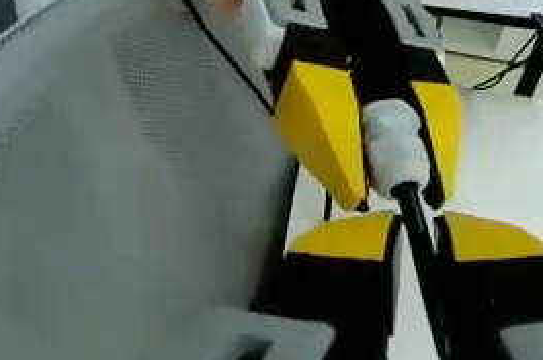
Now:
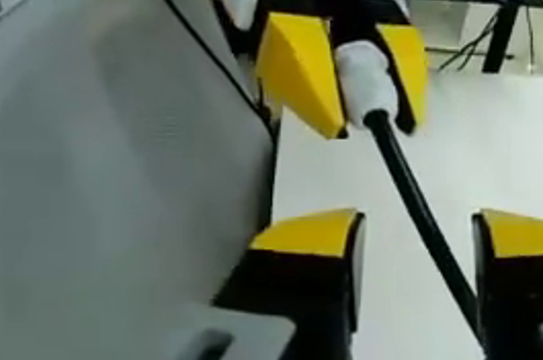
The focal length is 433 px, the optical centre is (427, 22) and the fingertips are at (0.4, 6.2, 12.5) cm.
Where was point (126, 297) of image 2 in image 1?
[137, 310]
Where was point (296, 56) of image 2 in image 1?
[317, 112]
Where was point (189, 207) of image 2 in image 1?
[207, 221]
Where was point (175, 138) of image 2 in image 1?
[196, 153]
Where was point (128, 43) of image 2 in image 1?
[151, 54]
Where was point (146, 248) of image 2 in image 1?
[160, 263]
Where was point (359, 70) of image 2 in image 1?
[388, 134]
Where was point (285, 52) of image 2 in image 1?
[306, 106]
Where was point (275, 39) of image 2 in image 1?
[296, 91]
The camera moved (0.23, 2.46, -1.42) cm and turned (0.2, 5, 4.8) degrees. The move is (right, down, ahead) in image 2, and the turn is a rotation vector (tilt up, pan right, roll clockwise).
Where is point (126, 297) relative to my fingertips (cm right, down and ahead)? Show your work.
Match in image 1: (137, 310)
Lens distortion: too large to triangulate
Estimated depth ≈ 16.8 cm
Right of the camera ≈ -17.8 cm
Down from the camera ≈ 16.2 cm
From the fingertips = (right, down, depth) − fingertips = (-17.8, 16.2, 16.8) − (0.4, 6.2, 12.5) = (-18.2, 10.0, 4.3) cm
Would closing now pinch that exact spot? no
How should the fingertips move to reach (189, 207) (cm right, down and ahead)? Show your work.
Match in image 1: (207, 221)
Lens distortion: too large to triangulate
Estimated depth ≈ 26.3 cm
Right of the camera ≈ -17.6 cm
Down from the camera ≈ 13.7 cm
From the fingertips = (right, down, depth) − fingertips = (-17.6, 13.7, 26.3) − (0.4, 6.2, 12.5) = (-18.0, 7.5, 13.8) cm
Would closing now pinch that exact spot? no
